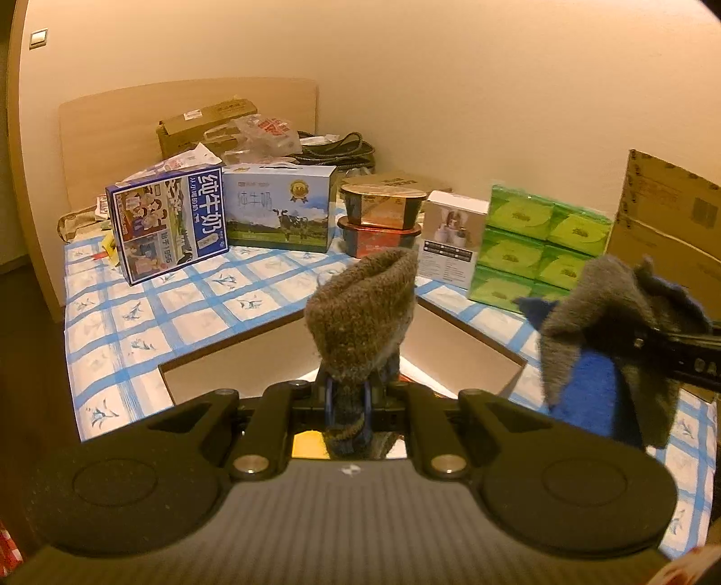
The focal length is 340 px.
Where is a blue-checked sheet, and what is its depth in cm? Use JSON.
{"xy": [149, 310], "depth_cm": 58.0}
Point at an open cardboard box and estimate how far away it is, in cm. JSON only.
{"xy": [450, 346], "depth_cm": 44.3}
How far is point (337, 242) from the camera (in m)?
0.92
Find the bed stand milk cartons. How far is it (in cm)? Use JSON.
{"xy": [166, 224], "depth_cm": 67.3}
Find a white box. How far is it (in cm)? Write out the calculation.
Pixel: (453, 243)
Edge pixels: (440, 281), (458, 195)
Apparent size = √((458 - 440)² + (281 - 195)²) = 88 px
Actual size ≈ 19.9 cm
Distance = focal length × actual size / apparent size = 340 × 19.9 / 88 = 76.9 cm
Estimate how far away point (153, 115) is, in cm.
111.3
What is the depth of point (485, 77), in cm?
101.6
